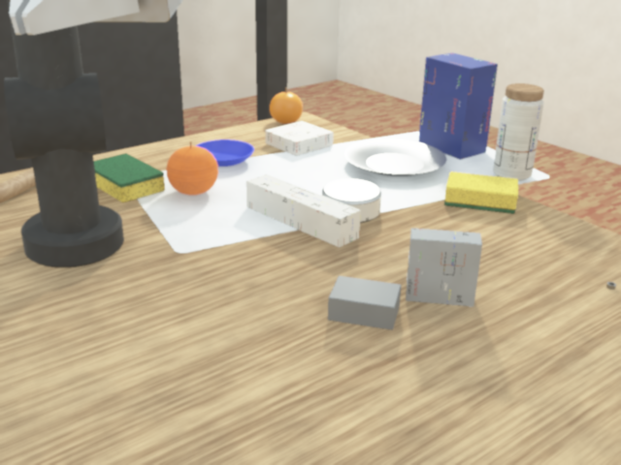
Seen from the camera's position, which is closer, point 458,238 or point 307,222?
point 458,238

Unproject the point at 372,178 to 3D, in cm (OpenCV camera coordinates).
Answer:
(9.8, -8.6, 114.3)

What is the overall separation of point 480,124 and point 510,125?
0.406 ft

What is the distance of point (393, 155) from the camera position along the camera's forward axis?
1.231 metres

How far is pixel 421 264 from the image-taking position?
78.9cm

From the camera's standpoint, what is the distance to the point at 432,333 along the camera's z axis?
29.68 inches

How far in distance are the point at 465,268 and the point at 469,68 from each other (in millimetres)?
495

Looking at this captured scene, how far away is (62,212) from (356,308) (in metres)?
0.374

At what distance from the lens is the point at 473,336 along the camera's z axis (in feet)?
2.462

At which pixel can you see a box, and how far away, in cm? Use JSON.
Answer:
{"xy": [364, 302], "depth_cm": 75.2}

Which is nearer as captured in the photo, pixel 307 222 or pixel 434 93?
pixel 307 222

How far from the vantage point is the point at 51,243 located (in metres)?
0.851

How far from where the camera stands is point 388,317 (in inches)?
29.60

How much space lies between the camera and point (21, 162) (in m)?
2.054

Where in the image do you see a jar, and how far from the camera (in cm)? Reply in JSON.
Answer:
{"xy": [518, 131], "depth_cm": 110.2}

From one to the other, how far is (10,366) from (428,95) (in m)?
0.833

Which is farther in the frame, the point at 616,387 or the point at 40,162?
the point at 40,162

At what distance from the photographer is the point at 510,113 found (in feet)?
3.605

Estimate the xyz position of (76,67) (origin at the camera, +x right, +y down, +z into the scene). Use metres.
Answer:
(-0.268, -0.189, 0.821)
